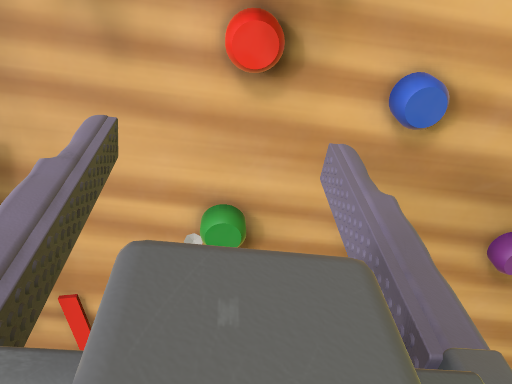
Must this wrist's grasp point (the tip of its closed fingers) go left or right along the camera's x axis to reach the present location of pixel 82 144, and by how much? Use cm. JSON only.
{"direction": "left", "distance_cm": 4.2}

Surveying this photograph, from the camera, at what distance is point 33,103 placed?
281 mm

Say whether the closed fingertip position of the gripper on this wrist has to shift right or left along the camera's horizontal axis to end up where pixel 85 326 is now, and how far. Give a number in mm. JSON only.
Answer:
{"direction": "left", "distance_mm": 143}

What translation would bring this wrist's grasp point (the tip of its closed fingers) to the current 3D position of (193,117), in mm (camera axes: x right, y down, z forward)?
(-31, -35, 125)

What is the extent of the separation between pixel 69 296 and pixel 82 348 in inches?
2.60

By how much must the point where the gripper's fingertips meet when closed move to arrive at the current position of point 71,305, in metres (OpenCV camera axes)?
(-0.149, 0.116, 0.204)

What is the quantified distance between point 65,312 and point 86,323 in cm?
2.1

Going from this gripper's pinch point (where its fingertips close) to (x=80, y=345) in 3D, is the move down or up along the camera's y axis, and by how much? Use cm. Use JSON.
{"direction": "down", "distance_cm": 16.1}

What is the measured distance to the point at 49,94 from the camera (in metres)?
0.278

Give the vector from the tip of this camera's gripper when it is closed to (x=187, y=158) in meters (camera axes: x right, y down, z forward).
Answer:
(-0.037, -0.008, 0.141)

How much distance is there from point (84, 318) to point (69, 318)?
1.3 cm

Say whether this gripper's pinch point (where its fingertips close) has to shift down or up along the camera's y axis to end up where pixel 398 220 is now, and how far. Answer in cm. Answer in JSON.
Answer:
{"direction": "down", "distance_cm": 2.5}

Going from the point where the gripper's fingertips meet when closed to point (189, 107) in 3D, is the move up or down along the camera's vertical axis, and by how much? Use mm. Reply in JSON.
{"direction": "up", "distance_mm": 41}

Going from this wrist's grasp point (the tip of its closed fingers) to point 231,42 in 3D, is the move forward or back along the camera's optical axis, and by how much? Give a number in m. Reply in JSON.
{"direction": "forward", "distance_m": 0.082}

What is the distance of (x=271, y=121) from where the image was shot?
297 mm

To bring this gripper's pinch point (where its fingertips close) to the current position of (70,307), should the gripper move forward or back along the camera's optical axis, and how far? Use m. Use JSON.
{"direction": "forward", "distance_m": 0.205}

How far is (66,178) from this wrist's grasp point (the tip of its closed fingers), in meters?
0.066

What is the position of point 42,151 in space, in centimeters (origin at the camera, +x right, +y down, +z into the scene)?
(-15.1, -2.9, 29.9)

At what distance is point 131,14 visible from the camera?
0.256 m

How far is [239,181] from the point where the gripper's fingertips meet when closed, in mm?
154
